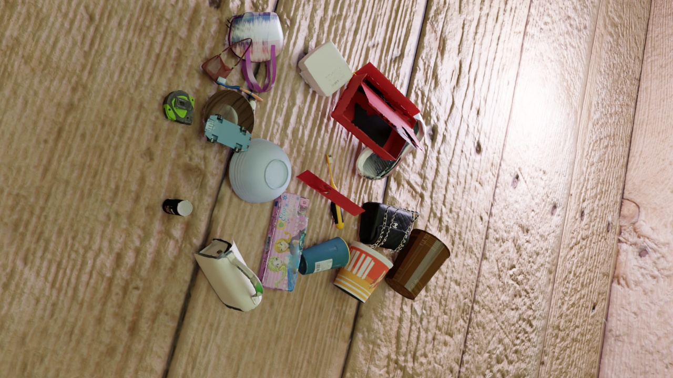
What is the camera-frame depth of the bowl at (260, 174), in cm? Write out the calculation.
Opposite edges: (259, 138), (259, 202)
Physical size across the view: about 14.4 cm
Size in pixels = 202 - 138 = 64 px
Focal length: about 480 px
Depth = focal length * physical size / size in pixels = 480 * 14.4 / 64 = 108.0 cm
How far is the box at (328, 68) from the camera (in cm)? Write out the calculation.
Opposite edges: (311, 50), (340, 88)
Physical size across the view: about 11.7 cm
Size in pixels = sqrt((340 - 311)^2 + (88 - 50)^2) = 48 px
Depth = focal length * physical size / size in pixels = 480 * 11.7 / 48 = 117.0 cm
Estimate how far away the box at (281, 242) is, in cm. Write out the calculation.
Opposite edges: (295, 194), (274, 290)
Physical size across the view: about 22.9 cm
Size in pixels = sqrt((295 - 274)^2 + (290 - 194)^2) = 98 px
Depth = focal length * physical size / size in pixels = 480 * 22.9 / 98 = 112.2 cm
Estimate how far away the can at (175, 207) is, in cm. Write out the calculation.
Opposite edges: (161, 205), (192, 209)
Physical size across the view: about 6.1 cm
Size in pixels = sqrt((192 - 161)^2 + (209 - 205)^2) = 31 px
Depth = focal length * physical size / size in pixels = 480 * 6.1 / 31 = 94.5 cm
